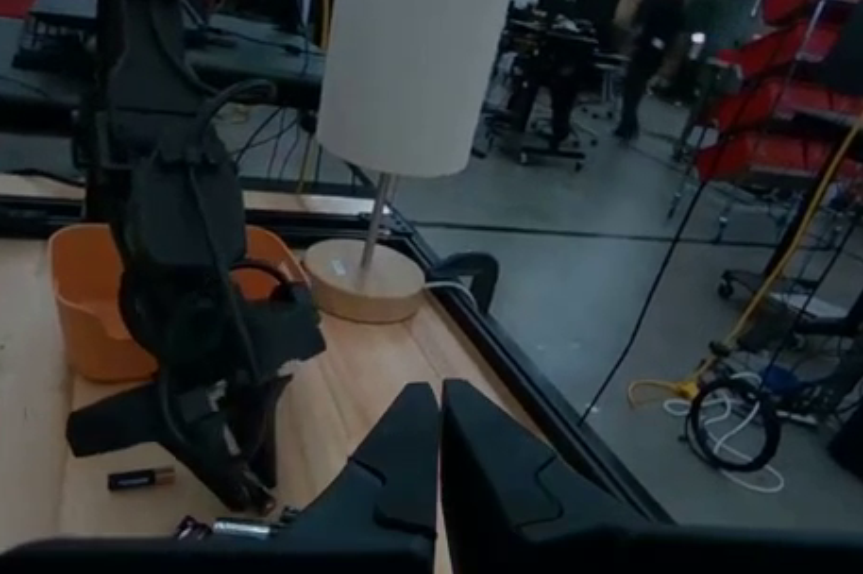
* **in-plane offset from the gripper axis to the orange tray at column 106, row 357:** left: 20.7 cm, down: 15.0 cm
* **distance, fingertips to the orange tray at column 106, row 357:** 41.5 cm
